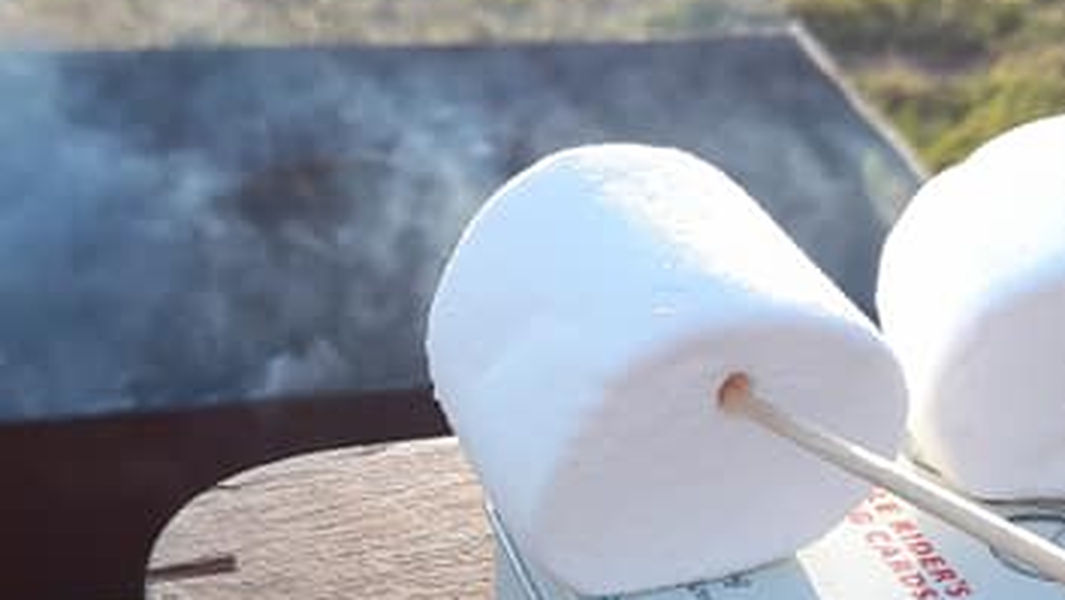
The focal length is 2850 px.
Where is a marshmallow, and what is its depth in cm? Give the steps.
Pixel: (644, 369)
Opposite edges: (481, 212), (825, 532)
Size in the image = √((825 - 481)² + (532 - 212)²) = 470 px
True size ≈ 5.3 cm
Distance = focal length · true size / size in the image = 2850 · 5.3 / 470 = 32.1 cm
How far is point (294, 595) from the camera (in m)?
0.37
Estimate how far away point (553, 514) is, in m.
0.32
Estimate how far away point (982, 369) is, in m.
0.33
